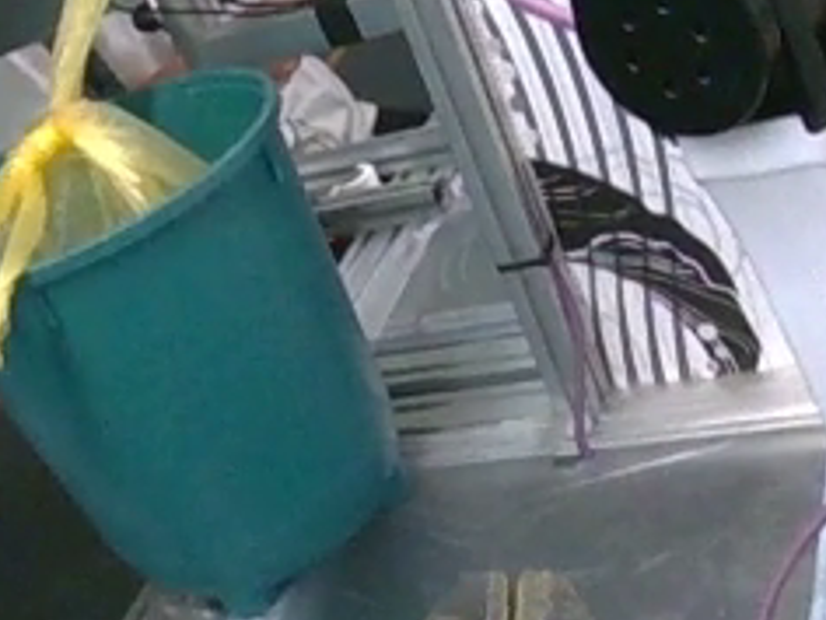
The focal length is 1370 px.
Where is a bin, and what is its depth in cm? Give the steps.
Position in the image: (194, 380)
Edge pixels: (13, 419), (345, 298)
Span in pixels = √((345 − 13)² + (419 − 298)²) = 353 px
Physical span ≈ 21.1 cm
Distance from the camera = focal length × physical span / span in pixels = 1370 × 21.1 / 353 = 81.9 cm
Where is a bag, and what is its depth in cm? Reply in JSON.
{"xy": [92, 169], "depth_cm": 79.0}
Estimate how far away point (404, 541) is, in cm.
89.3
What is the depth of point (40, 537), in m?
2.83
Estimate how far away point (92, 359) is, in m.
0.74
